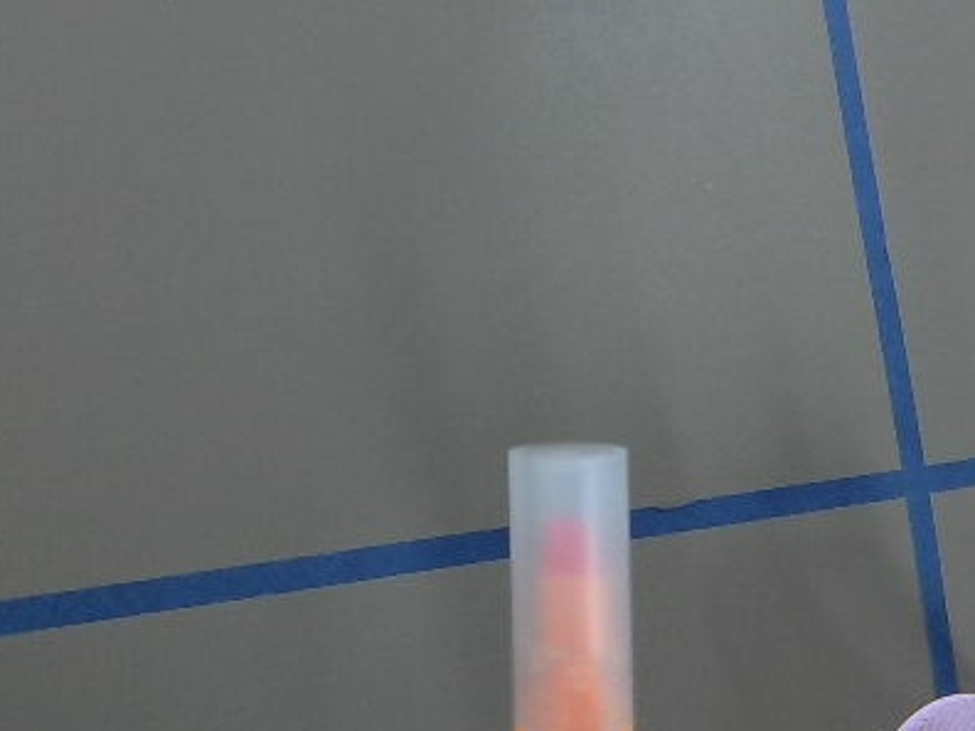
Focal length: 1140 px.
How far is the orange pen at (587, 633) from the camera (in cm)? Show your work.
True span ≈ 1.7 cm
Endpoints: (513, 635), (632, 633)
Span in pixels = √((632 - 513)² + (635 - 633)²) = 119 px
Depth = focal length × true span / span in pixels = 1140 × 1.7 / 119 = 16.3 cm
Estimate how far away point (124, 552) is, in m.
0.34
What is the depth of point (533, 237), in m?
0.39
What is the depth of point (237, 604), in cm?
35.1
